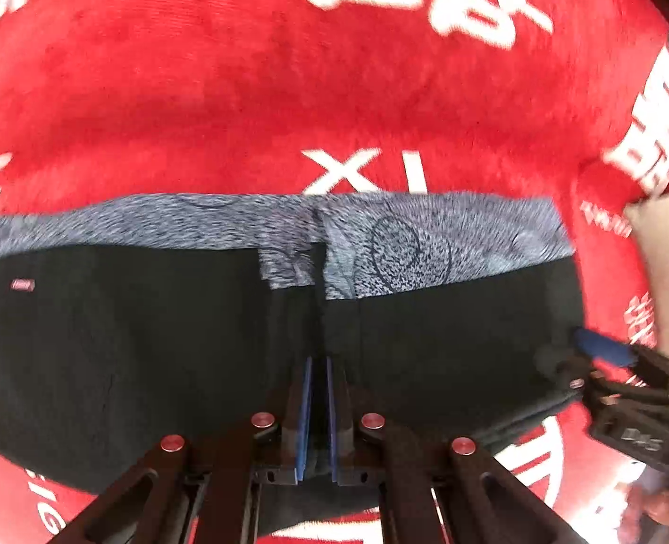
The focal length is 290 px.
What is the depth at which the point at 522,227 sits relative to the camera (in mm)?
170

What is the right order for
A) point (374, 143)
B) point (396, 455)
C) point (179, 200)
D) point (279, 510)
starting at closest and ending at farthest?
point (396, 455) → point (279, 510) → point (179, 200) → point (374, 143)

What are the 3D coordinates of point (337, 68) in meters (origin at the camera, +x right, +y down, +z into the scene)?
(0.004, -0.131, 0.155)

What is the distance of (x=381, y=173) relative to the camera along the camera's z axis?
219 millimetres

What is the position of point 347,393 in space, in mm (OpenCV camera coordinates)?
(5, 40, 90)

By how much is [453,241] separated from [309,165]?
0.398 ft

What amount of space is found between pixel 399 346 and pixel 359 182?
0.422 feet

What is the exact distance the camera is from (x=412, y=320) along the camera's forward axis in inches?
5.71

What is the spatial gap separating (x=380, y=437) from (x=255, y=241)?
5.11 inches

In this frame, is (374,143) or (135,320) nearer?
(135,320)

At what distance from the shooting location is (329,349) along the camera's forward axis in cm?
13.7

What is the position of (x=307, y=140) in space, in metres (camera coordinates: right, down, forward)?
(-0.021, -0.106, 0.217)

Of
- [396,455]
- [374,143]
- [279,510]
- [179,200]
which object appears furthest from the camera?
[374,143]

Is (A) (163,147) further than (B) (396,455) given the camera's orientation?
Yes

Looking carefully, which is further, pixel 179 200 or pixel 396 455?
pixel 179 200

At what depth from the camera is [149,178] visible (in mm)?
192

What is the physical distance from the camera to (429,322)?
5.69 inches

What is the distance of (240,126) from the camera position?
0.638 feet

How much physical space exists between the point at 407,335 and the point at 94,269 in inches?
7.73

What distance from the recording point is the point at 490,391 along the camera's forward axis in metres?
0.130

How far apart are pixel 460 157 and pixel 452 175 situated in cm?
2.6

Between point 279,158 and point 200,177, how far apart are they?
6.4 centimetres

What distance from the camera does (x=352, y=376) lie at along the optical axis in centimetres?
13.2
